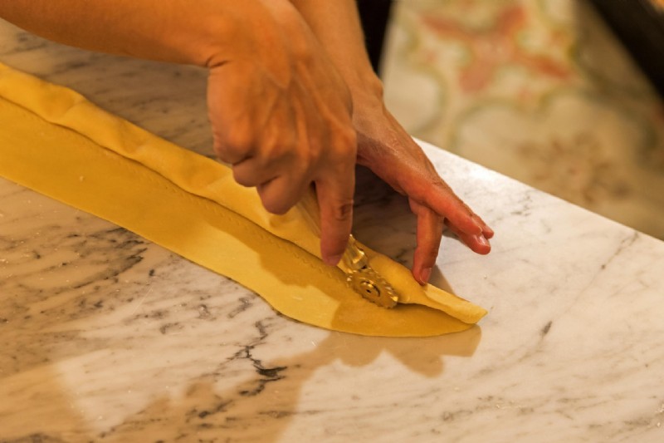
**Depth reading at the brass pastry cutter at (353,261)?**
0.683 metres

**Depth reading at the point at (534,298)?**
0.714 metres

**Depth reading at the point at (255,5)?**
0.567 metres

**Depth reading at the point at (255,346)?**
0.667 metres

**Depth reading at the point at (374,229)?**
0.750 metres

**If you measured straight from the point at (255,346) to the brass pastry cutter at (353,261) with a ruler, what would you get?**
0.087 metres

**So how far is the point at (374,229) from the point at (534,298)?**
0.127 metres

